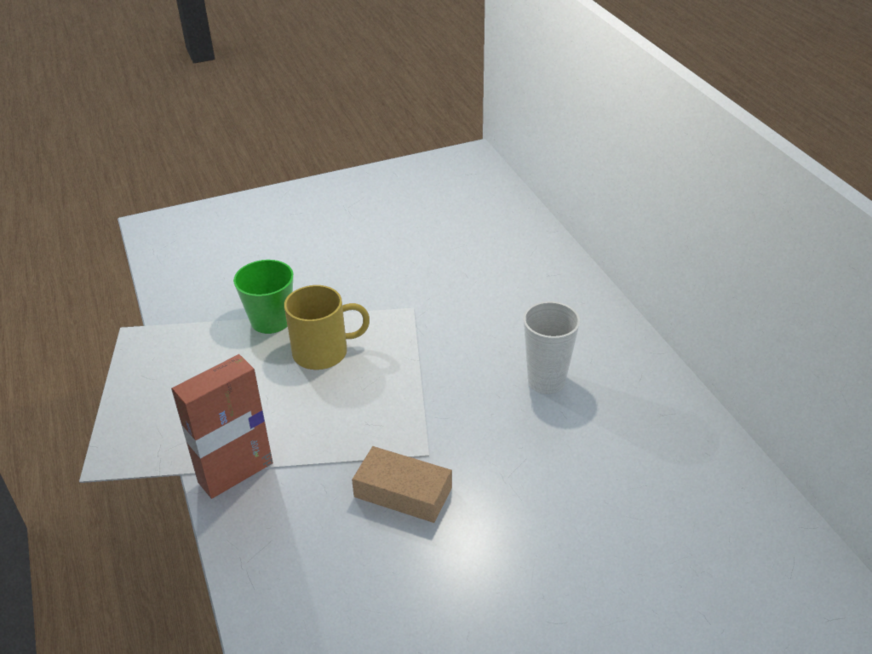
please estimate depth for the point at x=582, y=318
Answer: 141 cm.
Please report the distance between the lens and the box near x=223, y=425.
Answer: 110 cm.
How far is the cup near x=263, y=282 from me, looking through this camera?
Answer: 141 cm.
